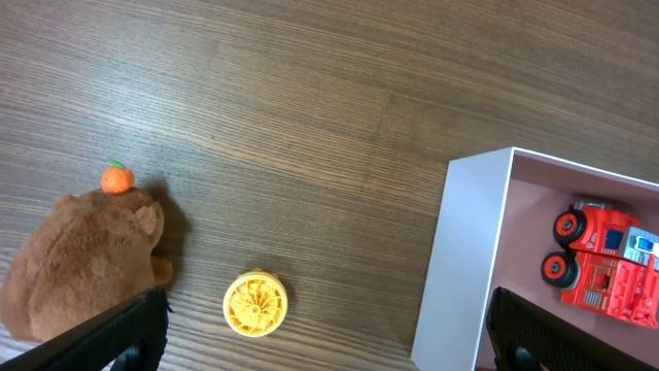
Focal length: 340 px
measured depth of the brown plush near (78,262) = 20.1 centimeters
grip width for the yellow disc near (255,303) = 5.2 centimeters
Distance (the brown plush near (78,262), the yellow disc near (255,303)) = 12.4 centimeters
